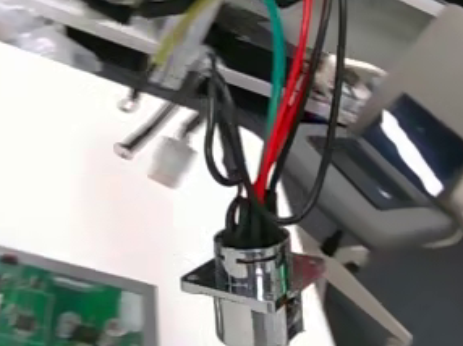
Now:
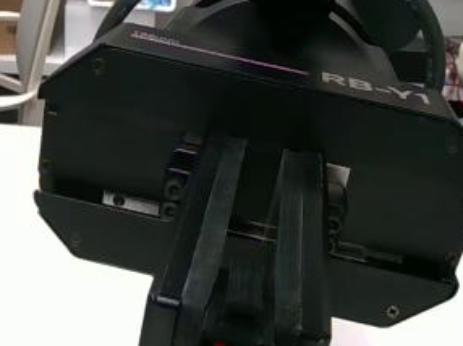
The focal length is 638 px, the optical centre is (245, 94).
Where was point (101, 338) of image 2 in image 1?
out of view
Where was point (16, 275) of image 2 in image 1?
out of view
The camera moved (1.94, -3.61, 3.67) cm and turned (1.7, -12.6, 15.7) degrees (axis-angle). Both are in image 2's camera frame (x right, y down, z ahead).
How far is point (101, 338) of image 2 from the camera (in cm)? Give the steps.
Match in image 1: out of view, so can't triangulate
Estimated depth: about 57.4 cm
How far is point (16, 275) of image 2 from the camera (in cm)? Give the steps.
Match in image 1: out of view, so can't triangulate
Estimated depth: about 63.8 cm
